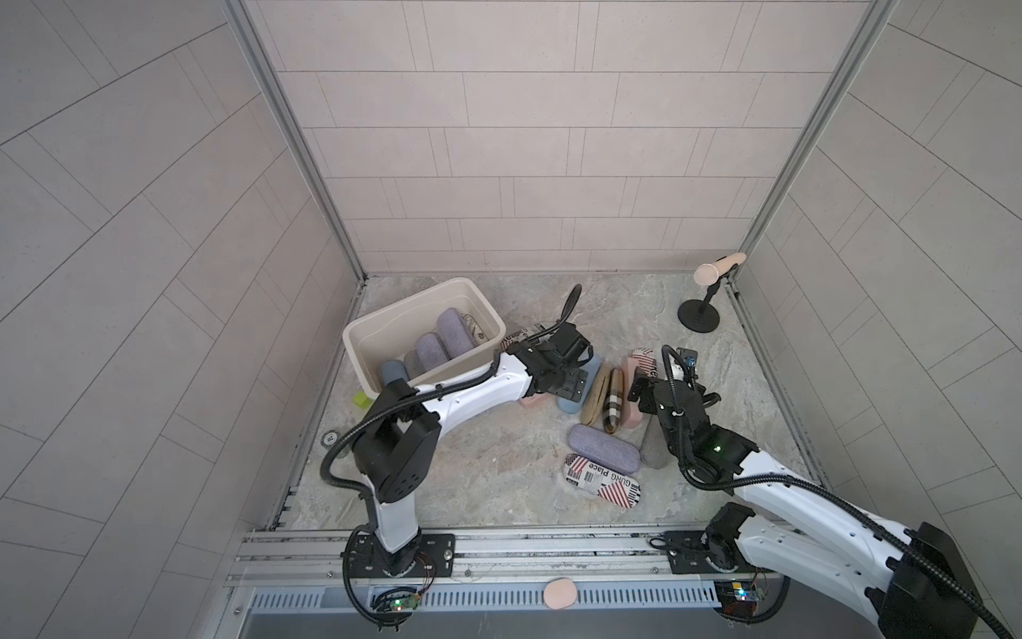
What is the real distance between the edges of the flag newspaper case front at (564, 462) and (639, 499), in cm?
16.3
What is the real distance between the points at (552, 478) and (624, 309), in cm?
52.3
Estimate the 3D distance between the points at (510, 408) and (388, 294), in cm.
51.9
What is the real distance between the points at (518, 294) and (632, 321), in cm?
34.0
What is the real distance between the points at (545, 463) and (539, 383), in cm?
33.1
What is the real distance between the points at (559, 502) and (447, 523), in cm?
22.7
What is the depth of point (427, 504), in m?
0.80
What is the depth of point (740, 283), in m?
1.25
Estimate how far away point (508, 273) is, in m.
1.25
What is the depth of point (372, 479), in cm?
47.9
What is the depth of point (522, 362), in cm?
61.1
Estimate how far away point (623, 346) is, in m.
1.06
